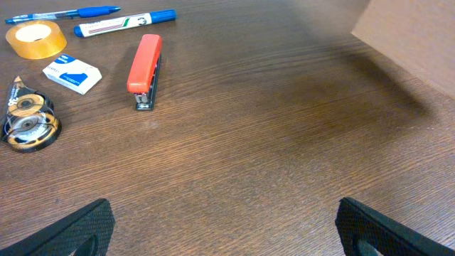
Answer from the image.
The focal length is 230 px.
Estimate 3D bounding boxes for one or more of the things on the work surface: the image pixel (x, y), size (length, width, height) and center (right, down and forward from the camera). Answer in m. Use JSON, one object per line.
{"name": "red stapler", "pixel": [142, 80], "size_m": [0.090, 0.023, 0.040], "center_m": [-0.087, -0.063, 0.256]}

